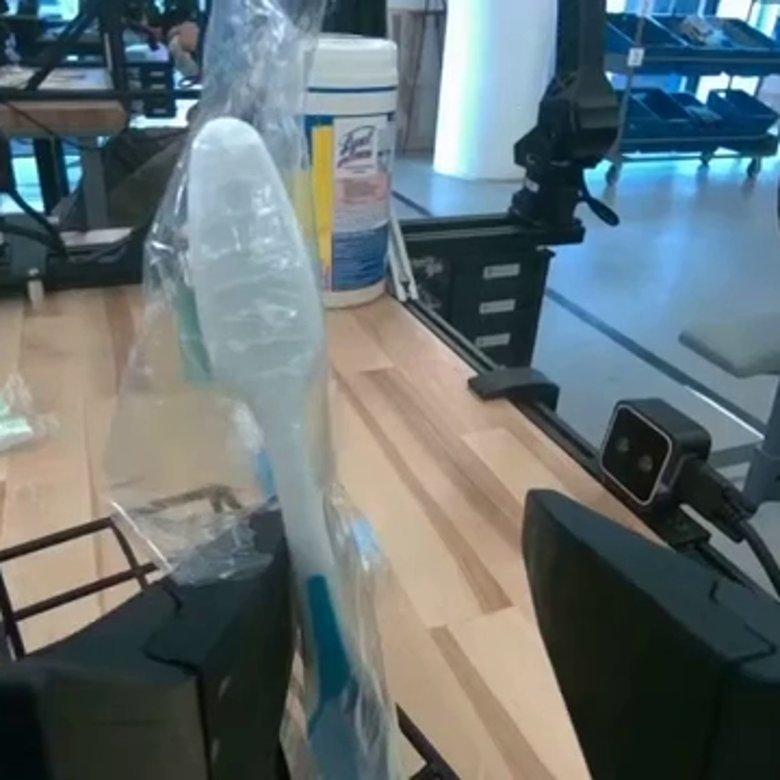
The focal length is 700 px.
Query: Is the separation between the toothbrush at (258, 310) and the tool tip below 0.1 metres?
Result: Yes
